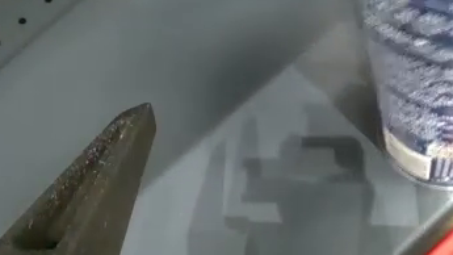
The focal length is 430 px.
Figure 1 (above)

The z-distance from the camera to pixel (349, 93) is two hundred twenty-two millimetres.
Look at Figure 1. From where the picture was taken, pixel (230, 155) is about two hundred thirty-five millimetres away.
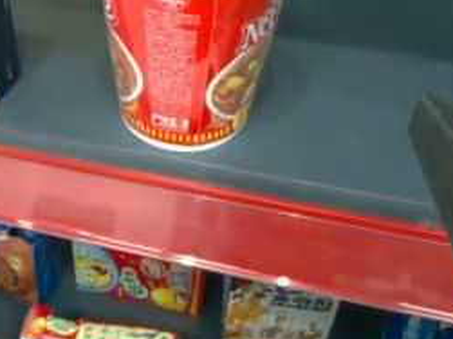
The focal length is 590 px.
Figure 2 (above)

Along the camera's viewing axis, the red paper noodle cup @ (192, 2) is two hundred ten millimetres out.
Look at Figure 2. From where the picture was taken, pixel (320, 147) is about two hundred seventy-seven millimetres away.
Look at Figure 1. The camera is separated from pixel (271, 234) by two hundred ten millimetres.
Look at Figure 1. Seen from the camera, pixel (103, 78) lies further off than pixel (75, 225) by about two hundred three millimetres.
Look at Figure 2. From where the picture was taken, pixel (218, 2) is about two hundred twelve millimetres away.
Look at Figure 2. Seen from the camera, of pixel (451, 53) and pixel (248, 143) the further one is pixel (451, 53).
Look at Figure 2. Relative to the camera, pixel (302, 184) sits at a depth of two hundred fifty-eight millimetres.
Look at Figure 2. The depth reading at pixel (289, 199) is two hundred fifty-nine millimetres.
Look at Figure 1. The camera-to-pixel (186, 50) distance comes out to two hundred seventy-four millimetres.
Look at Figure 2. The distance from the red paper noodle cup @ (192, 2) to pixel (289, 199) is ninety-six millimetres.
